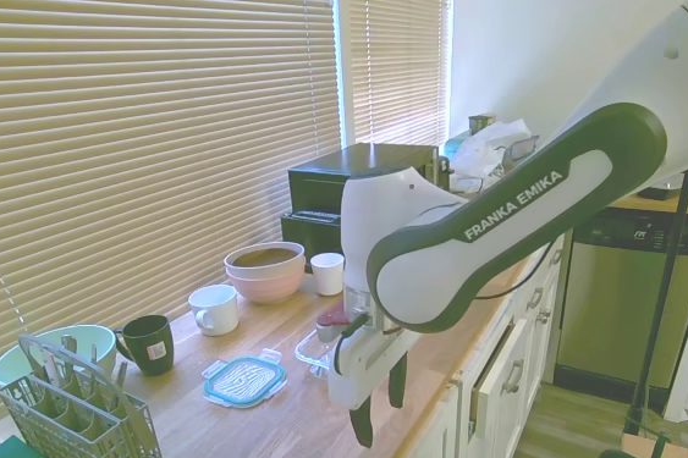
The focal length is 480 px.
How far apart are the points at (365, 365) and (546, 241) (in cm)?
26.2
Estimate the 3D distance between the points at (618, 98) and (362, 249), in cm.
27.0
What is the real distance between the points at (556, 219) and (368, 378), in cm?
28.9
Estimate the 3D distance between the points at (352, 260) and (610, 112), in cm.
28.5
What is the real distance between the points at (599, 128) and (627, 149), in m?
0.024
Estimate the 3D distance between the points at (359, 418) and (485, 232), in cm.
32.1
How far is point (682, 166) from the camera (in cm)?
35.7
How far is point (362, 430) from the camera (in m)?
0.622
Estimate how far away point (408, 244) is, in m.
0.414
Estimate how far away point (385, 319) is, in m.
0.555
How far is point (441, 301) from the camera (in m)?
0.411
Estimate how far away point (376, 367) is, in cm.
58.1
